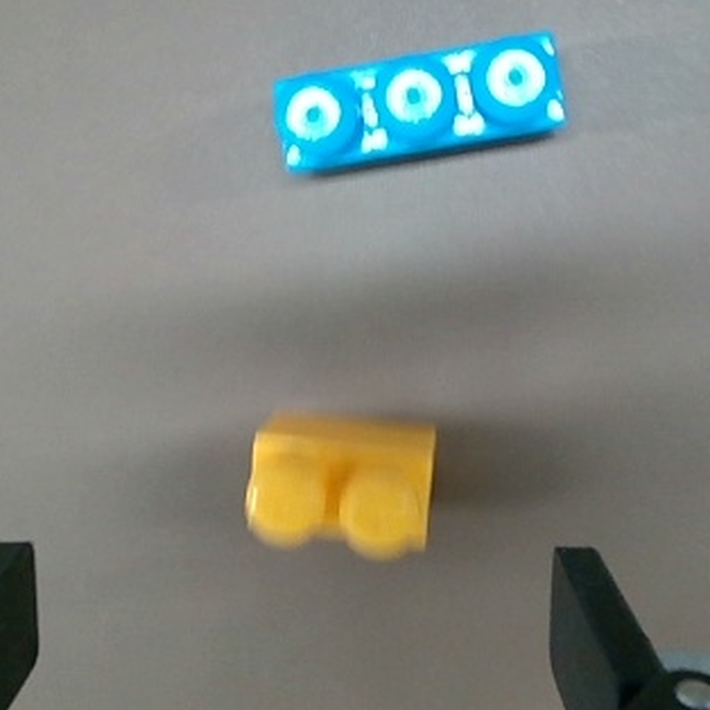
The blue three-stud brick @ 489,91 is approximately 3.1 cm in width.
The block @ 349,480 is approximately 5.9 cm in width.
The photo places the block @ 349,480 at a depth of 29.0 cm.
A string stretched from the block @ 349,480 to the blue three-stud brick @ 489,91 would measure 13.4 cm.
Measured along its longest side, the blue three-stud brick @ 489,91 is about 9.0 cm.
